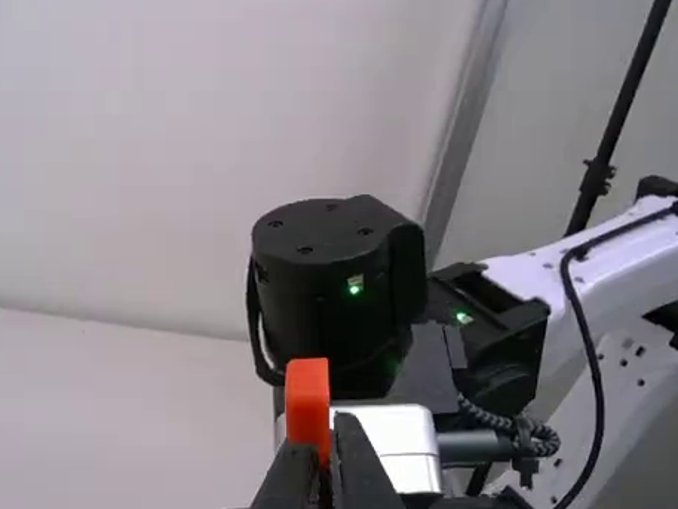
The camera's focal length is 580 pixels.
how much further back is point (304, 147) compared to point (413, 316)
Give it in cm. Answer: 62.3
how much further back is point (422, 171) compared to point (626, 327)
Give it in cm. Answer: 48.7
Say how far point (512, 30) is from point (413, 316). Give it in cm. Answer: 69.7
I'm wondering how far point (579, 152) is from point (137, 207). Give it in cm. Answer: 69.7
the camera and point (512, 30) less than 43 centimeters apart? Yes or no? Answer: no
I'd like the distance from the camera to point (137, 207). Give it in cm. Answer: 88.4
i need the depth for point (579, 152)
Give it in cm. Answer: 91.7
